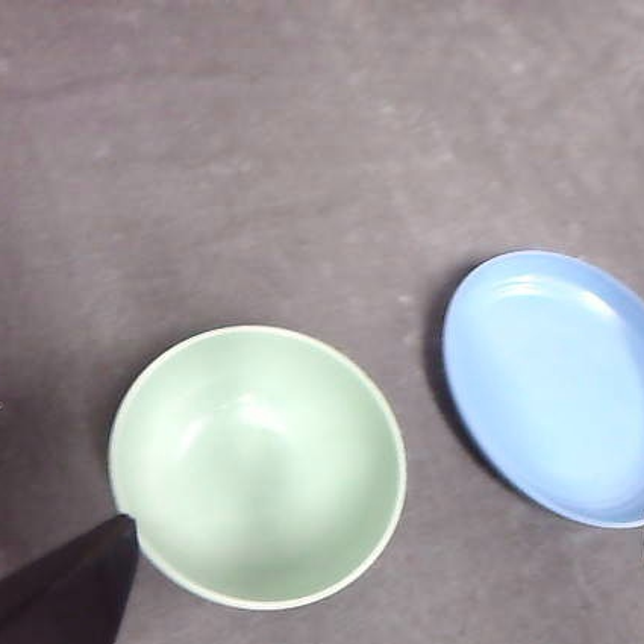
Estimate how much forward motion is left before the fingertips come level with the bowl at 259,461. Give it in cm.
23 cm
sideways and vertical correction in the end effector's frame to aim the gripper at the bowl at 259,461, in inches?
3 in to the left; 4 in down
